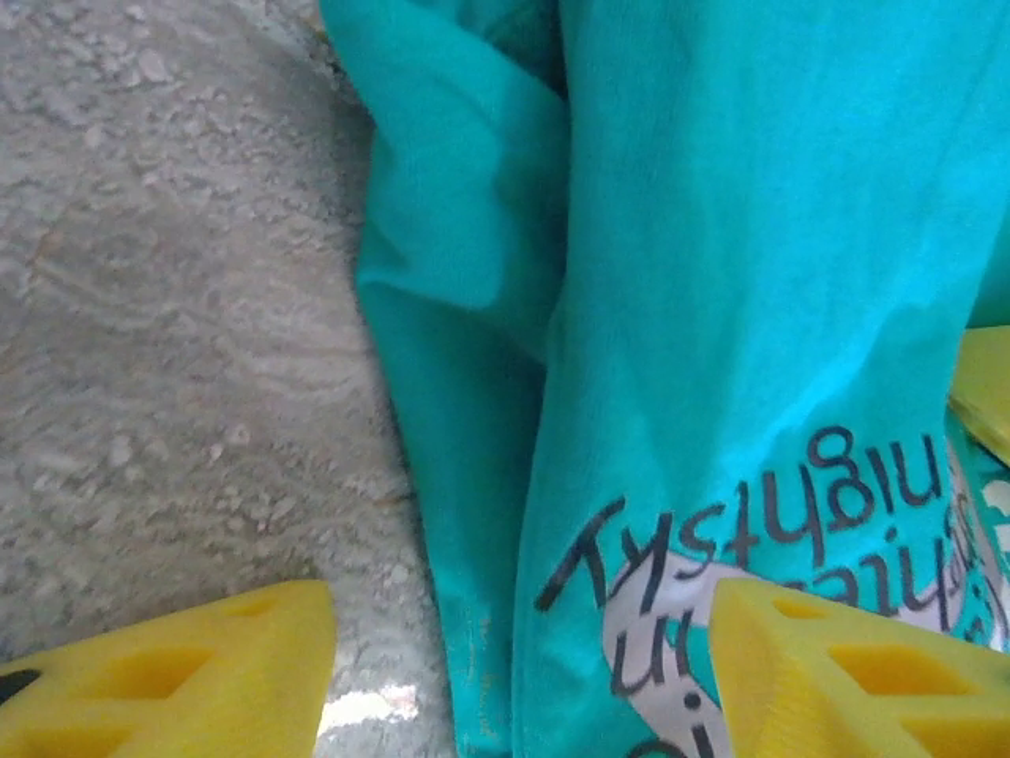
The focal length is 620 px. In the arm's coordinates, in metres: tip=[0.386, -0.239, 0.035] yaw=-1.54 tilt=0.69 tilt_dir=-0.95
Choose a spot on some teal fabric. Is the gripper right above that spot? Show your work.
Teal fabric: at (682, 248)
Where the gripper would land: (521, 613)
Offset right in the image ≈ 0.020 m
Offset up in the image ≈ 0.054 m
Image right, in the arm's axes = (cos(yaw), sin(yaw)) = (cos(-1.54), sin(-1.54)) = (0.031, -1.000)
Image up, in the arm's axes = (-sin(yaw), cos(yaw)) = (1.000, 0.031)
Move = offset right · image right + offset up · image up = 0.020 · (0.031, -1.000) + 0.054 · (1.000, 0.031) = (0.055, -0.018) m
New position = tip + move = (0.386, -0.239) + (0.055, -0.018) = (0.441, -0.257) m
Distance to move = √(0.055² + (-0.018)²) = 0.058 m
Lined up (within 0.02 m)? 0.058 ≥ 0.02, so no
